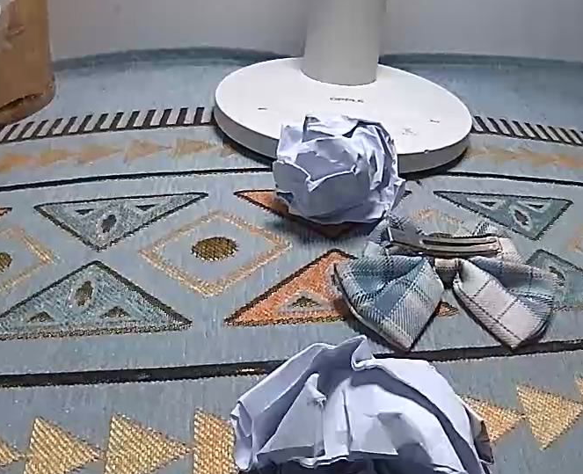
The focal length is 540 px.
Determine whether point <352, 34> or point <578, 392> is closer to the camera.
Answer: Point <578, 392>
Camera-wise, point <549, 428> or point <238, 106>, which is closer?
Answer: Point <549, 428>
0.93 m: is point <460, 50> farther than that from the camera? True or false?
Answer: False
How much farther off is point <477, 162> than point <81, 202>?
Answer: ~0.058 m
